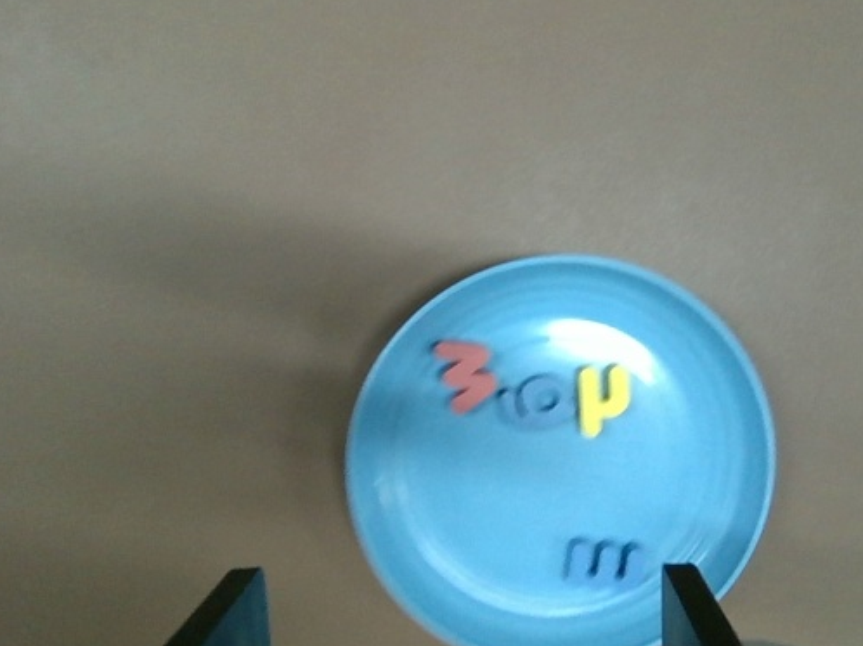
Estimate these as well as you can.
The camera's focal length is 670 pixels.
1. Tool frame: the blue plate at (470,603)'s up/down offset from the tool axis? Use a full sentence.
To line the gripper up with the blue plate at (470,603) in its own frame, it must move 3.6 inches down.
2. how far forward along the gripper's axis is the blue plate at (470,603) relative to the finger tips
Use a full sentence.
Projected onto the approach axis, the distance from the fingertips to the blue plate at (470,603) comes to 5.9 inches.
